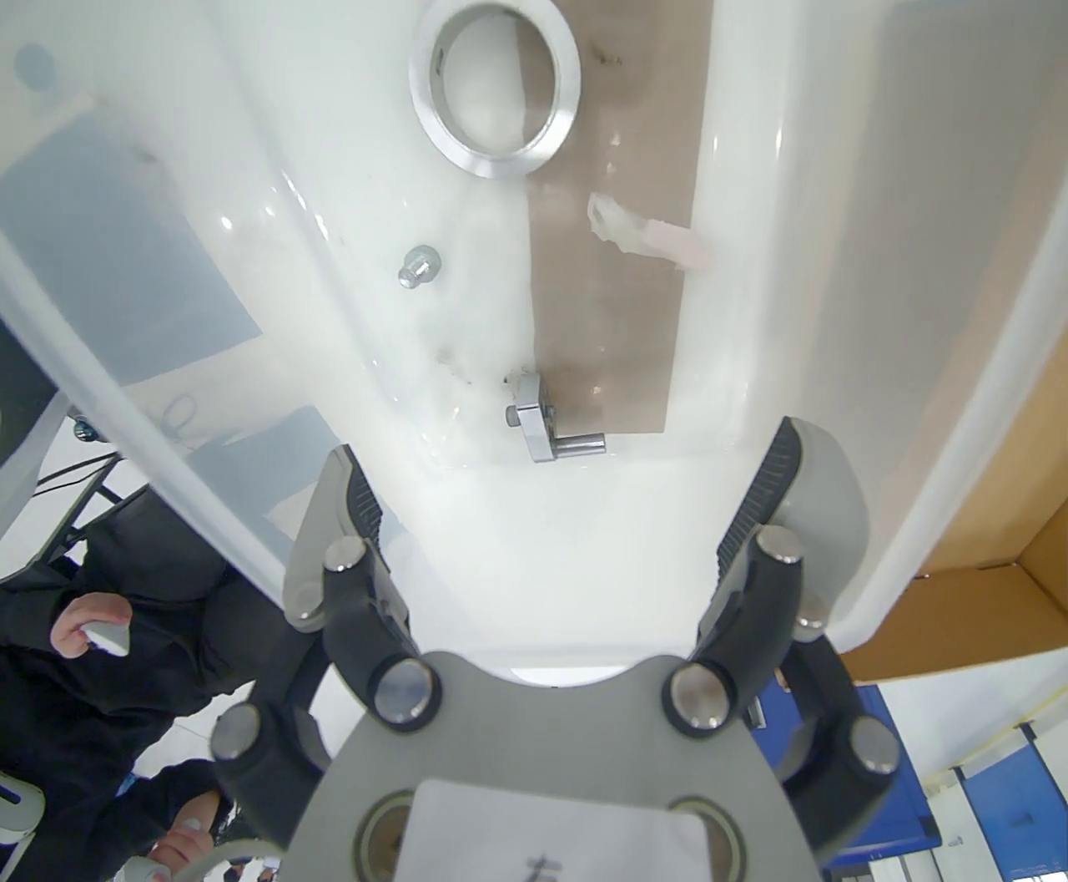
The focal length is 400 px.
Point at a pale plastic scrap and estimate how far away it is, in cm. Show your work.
Location: (642, 240)
Opposite edges: (588, 213), (702, 258)
Size in the image = √((702 - 588)² + (258 - 213)²) = 123 px
Physical size ≈ 4.7 cm
Distance from the camera = focal length × physical size / size in the image = 400 × 4.7 / 123 = 15.3 cm
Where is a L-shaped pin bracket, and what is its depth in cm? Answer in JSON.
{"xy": [540, 429], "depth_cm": 17.4}
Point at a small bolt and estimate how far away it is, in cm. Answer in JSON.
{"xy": [416, 266], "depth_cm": 14.7}
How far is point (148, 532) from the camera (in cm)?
59.9
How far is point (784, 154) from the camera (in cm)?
13.2
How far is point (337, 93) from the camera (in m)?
0.123
